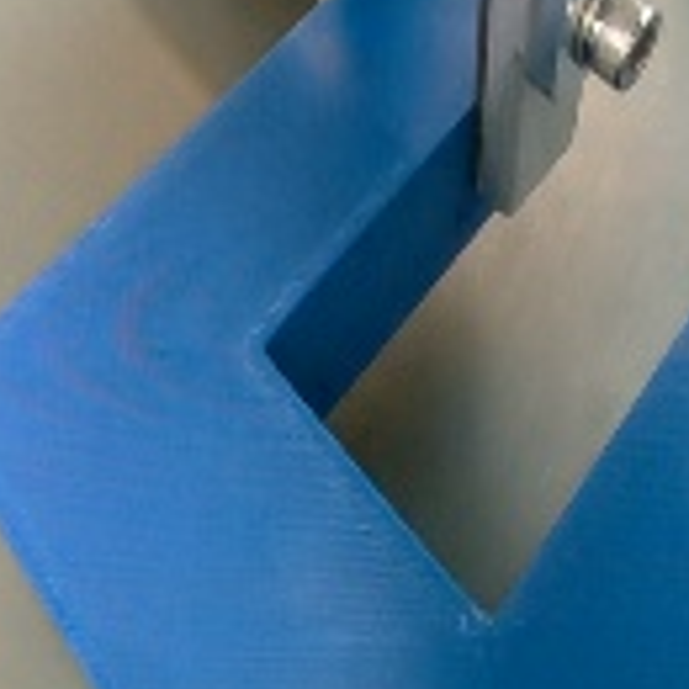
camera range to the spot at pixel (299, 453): 114 millimeters
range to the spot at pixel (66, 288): 126 millimeters
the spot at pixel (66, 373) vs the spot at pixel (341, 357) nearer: the spot at pixel (66, 373)
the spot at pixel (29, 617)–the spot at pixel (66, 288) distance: 59 millimeters
